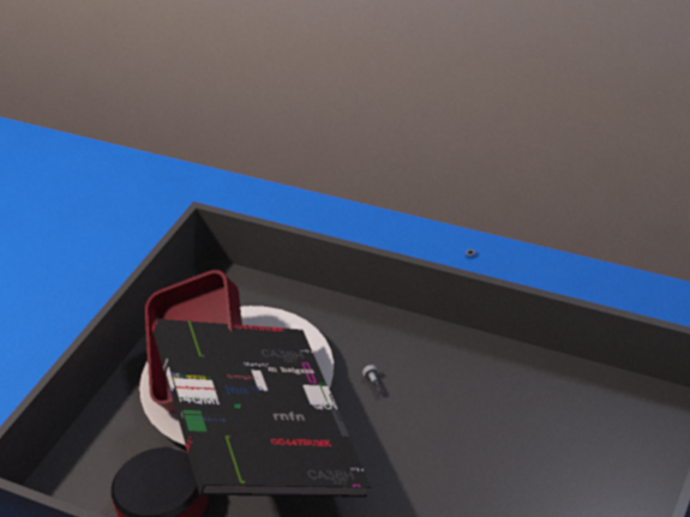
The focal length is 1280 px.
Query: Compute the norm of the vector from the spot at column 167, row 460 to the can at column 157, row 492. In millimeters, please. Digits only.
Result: 37
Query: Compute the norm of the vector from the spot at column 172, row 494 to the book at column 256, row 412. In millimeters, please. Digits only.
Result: 107
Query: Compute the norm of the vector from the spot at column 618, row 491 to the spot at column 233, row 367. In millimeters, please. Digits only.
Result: 369
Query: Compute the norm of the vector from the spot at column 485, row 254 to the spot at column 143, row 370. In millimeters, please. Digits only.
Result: 389
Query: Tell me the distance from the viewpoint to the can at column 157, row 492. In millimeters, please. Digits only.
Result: 1161
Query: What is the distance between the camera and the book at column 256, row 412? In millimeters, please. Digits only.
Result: 1151
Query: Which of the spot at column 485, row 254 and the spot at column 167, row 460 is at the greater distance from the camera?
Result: spot at column 485, row 254
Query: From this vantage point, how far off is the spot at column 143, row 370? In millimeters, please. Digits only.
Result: 1325
